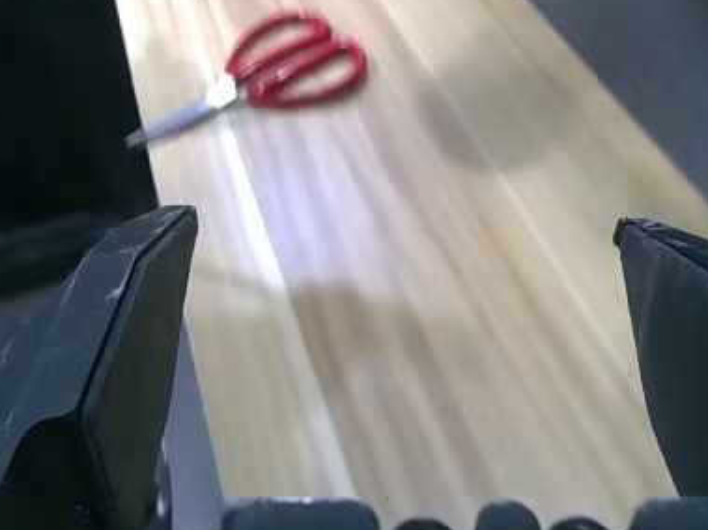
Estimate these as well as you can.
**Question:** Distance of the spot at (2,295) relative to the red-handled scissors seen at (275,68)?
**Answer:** About 797 millimetres.

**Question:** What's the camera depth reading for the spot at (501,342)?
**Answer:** It's roughly 368 millimetres from the lens.

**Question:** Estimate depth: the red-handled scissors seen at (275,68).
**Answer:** 499 millimetres, roughly.

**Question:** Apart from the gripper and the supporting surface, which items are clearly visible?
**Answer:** A pair of red-handled scissors

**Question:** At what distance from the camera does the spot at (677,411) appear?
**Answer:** 105 millimetres.

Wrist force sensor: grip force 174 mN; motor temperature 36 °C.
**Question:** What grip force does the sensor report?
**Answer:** The sensor reports a grip force of 174 mN.

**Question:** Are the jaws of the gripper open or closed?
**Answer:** The jaws of the gripper are open.

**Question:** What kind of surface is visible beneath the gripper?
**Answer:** A light wood-grain surface

